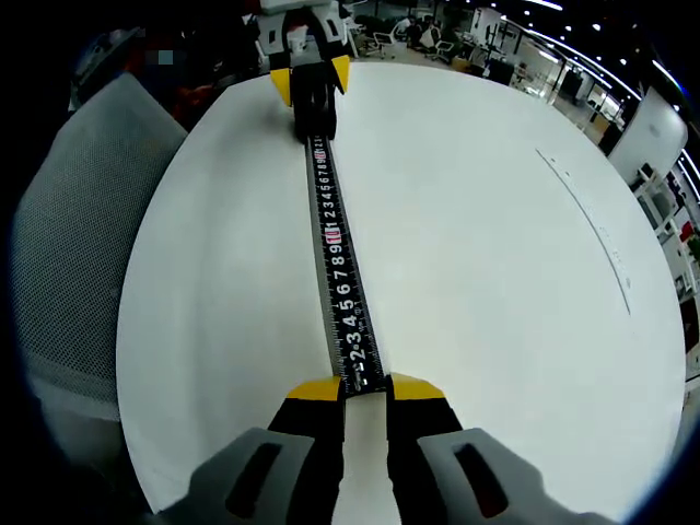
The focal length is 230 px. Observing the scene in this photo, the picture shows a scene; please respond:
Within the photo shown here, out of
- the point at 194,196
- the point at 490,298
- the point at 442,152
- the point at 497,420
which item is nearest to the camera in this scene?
the point at 497,420

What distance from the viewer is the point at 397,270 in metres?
0.161

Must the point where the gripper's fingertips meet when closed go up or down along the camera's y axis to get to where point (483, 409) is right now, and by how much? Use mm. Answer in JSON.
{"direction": "down", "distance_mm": 31}

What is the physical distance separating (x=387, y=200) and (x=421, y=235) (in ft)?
0.142

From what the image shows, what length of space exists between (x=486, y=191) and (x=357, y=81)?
1.145 feet

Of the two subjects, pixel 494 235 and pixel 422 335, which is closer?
pixel 422 335

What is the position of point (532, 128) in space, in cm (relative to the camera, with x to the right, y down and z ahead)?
(37.9, -30.6, 32.7)

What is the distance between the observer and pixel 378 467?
0.101 meters

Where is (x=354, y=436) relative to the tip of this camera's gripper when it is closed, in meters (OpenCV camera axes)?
(-0.006, 0.036, -0.015)

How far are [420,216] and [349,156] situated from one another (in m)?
0.099

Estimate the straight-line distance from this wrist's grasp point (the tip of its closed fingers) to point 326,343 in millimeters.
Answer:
30

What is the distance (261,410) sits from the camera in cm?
11.5

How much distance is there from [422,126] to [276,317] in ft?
0.943

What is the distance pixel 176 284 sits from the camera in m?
0.150

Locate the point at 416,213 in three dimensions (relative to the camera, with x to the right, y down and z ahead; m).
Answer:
(0.048, -0.046, 0.186)

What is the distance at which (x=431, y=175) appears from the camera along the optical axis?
0.210 meters

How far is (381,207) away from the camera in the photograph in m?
0.187

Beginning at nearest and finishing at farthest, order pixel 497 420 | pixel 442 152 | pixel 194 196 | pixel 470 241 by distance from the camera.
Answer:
pixel 497 420
pixel 470 241
pixel 194 196
pixel 442 152

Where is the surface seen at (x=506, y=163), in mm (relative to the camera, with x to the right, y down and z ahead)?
(196, -139, 236)

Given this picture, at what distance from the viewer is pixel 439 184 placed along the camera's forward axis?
0.204 meters

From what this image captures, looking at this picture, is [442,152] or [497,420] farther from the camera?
[442,152]

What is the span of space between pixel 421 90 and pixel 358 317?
0.448 metres

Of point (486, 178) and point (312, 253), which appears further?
point (486, 178)

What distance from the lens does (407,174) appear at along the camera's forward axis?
0.208 meters

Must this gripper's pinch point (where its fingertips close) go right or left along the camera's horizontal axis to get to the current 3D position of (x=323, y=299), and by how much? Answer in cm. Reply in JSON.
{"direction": "left", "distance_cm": 2.6}

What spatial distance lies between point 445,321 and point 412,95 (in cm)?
38.5

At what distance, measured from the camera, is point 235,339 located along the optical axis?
13.5 centimetres
